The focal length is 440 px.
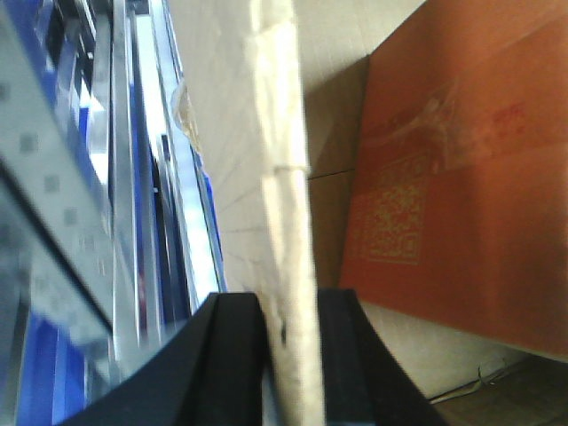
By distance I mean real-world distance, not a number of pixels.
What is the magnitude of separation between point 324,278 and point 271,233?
213 mm

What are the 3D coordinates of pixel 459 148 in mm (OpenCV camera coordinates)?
(88, -22, 208)

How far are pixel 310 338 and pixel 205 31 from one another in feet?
0.26

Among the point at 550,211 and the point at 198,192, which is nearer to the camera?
the point at 550,211

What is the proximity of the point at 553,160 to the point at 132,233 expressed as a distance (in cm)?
38.4

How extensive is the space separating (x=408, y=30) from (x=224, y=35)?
196 millimetres

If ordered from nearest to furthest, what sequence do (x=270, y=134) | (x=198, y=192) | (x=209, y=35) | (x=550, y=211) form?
1. (x=270, y=134)
2. (x=209, y=35)
3. (x=550, y=211)
4. (x=198, y=192)

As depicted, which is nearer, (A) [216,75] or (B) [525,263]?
(A) [216,75]

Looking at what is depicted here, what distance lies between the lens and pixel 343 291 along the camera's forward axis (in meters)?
0.10

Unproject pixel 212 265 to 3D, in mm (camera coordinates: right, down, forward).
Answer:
(-60, 70, 431)

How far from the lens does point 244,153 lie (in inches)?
3.57

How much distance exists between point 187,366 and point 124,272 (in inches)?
14.46

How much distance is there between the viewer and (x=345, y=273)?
0.28 meters

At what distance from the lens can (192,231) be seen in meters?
0.46

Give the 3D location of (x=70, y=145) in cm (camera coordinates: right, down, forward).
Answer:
(-14.4, -3.5, 31.3)

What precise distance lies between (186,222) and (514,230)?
1.149 feet

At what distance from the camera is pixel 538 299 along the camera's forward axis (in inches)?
6.05

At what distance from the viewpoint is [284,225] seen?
75 mm

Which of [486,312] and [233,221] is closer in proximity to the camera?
[233,221]

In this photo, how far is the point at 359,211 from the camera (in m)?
0.27

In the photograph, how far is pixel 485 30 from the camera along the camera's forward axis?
0.20 m

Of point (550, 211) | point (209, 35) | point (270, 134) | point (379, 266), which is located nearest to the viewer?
point (270, 134)

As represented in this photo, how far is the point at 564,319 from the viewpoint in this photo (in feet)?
0.46
